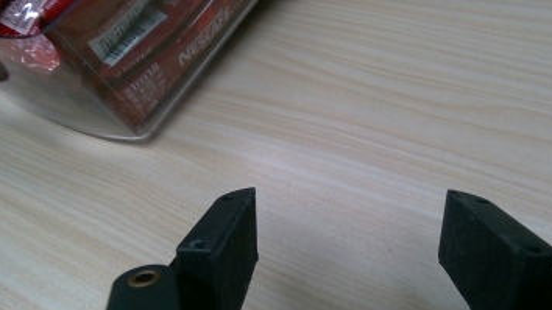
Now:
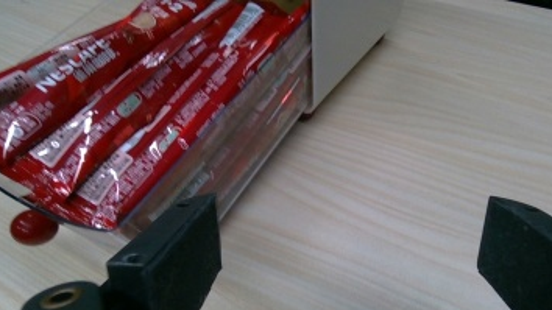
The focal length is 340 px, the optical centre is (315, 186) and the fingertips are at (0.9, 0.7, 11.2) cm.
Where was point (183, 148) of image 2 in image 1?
out of view
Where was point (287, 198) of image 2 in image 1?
[265, 67]
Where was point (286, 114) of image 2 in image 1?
out of view
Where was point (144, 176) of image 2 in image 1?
out of view
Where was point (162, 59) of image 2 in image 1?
out of view
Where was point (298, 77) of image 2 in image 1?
out of view
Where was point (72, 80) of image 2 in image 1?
out of view
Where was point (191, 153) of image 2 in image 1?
out of view
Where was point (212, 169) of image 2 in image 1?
[168, 7]
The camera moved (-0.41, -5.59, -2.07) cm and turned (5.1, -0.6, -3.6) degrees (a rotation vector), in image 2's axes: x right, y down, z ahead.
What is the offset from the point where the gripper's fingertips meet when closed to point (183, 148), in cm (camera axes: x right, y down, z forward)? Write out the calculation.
Same point in image 1: out of view, so can't triangulate
Depth by eye: about 14.2 cm
Right of the camera = (x - centre x) * depth / focal length = (183 - 315) * 14.2 / 340 = -5.5 cm
Down from the camera = (y - centre y) * depth / focal length = (148 - 186) * 14.2 / 340 = -1.6 cm
Offset = (right, down, depth) - fingertips = (-5.5, -1.6, 14.2) - (0.9, 0.7, 11.2) = (-6.4, -2.3, 3.0) cm
Between the fingers? no
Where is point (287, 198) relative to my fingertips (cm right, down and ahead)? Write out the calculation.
Same point in image 1: (265, 67)
Lens distortion: small
Without the rotation = (265, 67) rotated by (-5.1, 0.6, 3.6) degrees = (276, 97)
Shift in y = 97 - 198 = -101 px
Pixels from centre = 97 - 186 = -89 px
Depth = (focal length * move down - pixels from centre * move ahead) / shift = (340 * (-5.59) - (-89) * (-2.07)) / (-101) = (-1900.6 - 184.23) / (-101) = -2084.83 / (-101) = 20.6 cm
Right of the camera = (x - centre x) * depth / focal length = (287 - 315) * 20.6 / 340 = -1.7 cm
Down from the camera = (y - centre y) * depth / focal length = (198 - 186) * 20.6 / 340 = 0.7 cm
Offset = (right, down, depth) - fingertips = (-1.7, 0.7, 20.6) - (0.9, 0.7, 11.2) = (-2.6, 0.0, 9.4) cm
Between the fingers? no
